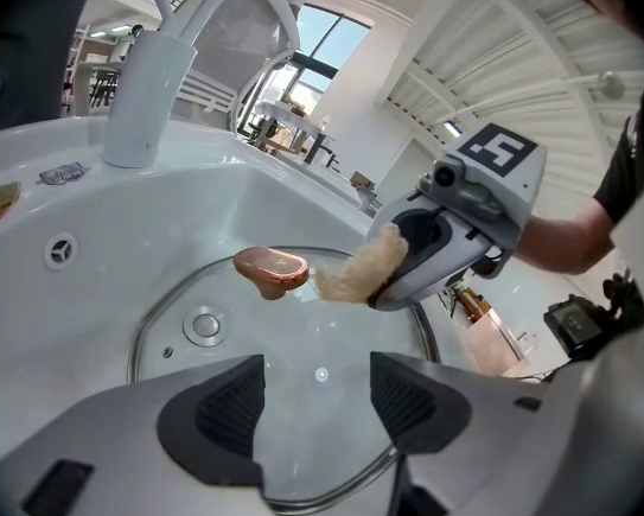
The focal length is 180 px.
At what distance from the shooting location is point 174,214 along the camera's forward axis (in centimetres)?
16.6

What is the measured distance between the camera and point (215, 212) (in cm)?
25.2

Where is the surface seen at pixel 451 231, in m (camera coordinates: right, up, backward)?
(0.102, 0.021, -0.124)

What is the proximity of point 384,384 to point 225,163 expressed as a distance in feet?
1.001

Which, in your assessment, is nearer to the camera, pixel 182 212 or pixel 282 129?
pixel 182 212

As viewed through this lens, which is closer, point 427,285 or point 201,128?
point 427,285

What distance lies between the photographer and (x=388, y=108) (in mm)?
3218

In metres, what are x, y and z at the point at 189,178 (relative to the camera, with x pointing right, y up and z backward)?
(-0.151, 0.093, -0.165)

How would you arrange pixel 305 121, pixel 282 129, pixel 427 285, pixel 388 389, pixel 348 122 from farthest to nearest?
pixel 348 122, pixel 282 129, pixel 305 121, pixel 427 285, pixel 388 389

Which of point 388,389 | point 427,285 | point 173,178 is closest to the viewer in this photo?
point 388,389

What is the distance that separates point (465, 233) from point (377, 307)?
0.091 metres

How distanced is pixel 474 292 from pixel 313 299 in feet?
14.208

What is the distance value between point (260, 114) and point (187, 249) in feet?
5.600

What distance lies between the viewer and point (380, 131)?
3497 millimetres

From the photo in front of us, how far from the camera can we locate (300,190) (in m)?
0.309

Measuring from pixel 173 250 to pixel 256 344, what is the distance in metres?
0.168

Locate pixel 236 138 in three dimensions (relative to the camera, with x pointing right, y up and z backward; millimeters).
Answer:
(-176, 254, -312)

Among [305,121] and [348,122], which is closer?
[305,121]

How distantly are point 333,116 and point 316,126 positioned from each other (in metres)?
2.967

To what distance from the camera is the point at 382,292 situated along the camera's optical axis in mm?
122

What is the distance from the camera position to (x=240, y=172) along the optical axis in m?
0.266

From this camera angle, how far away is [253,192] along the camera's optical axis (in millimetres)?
298

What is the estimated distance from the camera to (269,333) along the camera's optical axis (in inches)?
9.64
